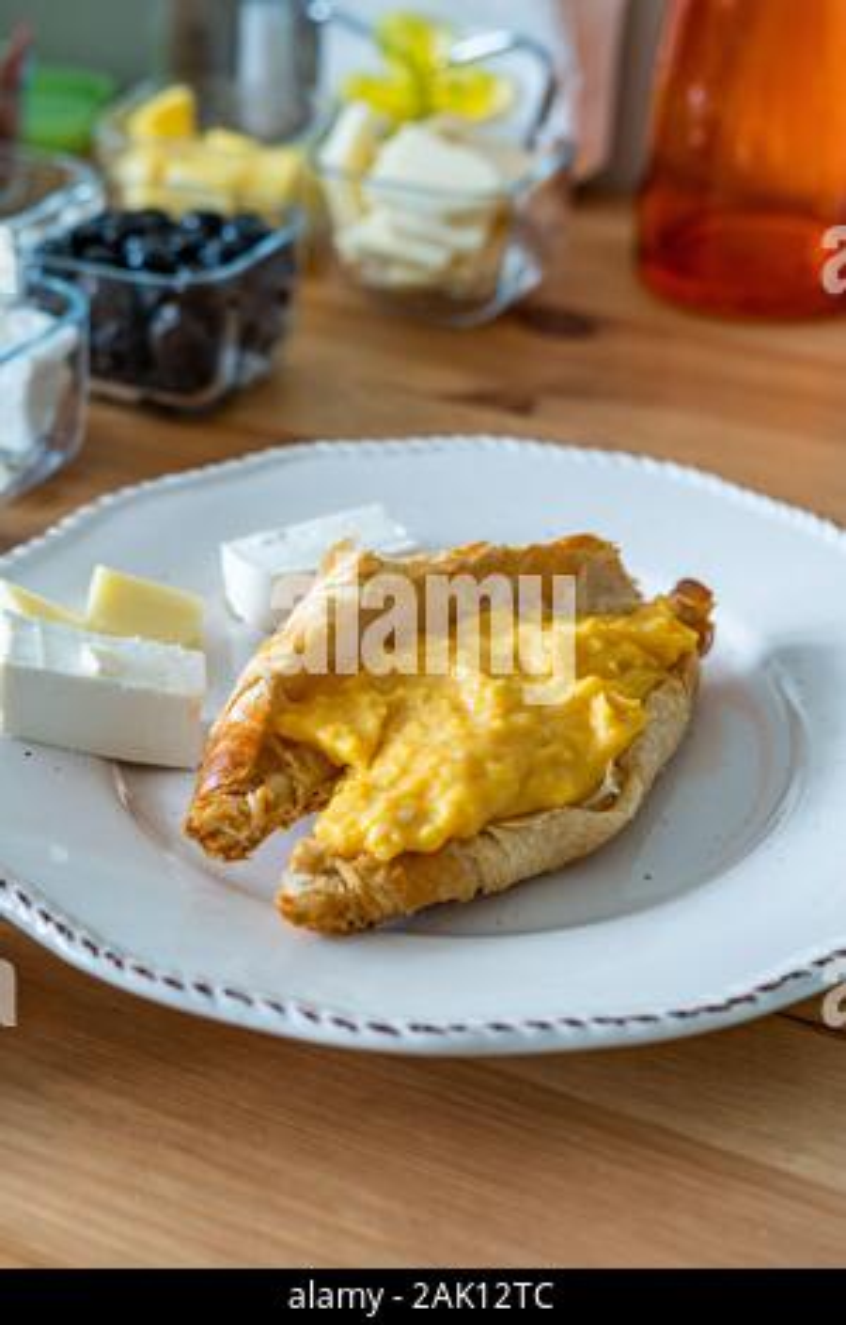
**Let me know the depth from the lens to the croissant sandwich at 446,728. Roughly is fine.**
744 mm

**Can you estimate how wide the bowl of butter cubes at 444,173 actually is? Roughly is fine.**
102 mm

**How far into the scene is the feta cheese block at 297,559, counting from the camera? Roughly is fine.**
851 mm

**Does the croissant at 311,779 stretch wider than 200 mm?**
no

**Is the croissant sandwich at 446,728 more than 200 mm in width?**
no

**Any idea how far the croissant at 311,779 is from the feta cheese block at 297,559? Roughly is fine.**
115 mm

